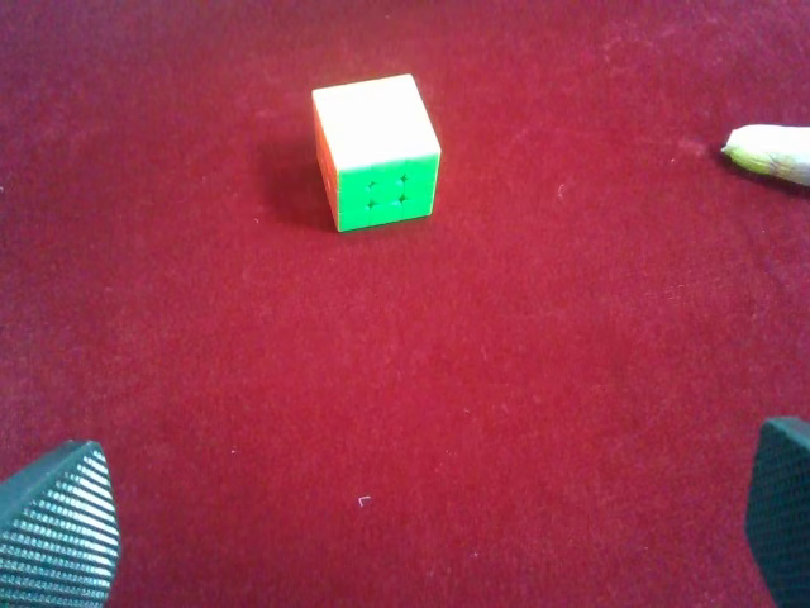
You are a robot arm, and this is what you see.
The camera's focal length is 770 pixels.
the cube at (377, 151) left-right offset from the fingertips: left: 1.6 cm
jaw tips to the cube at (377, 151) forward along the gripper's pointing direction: 29.3 cm
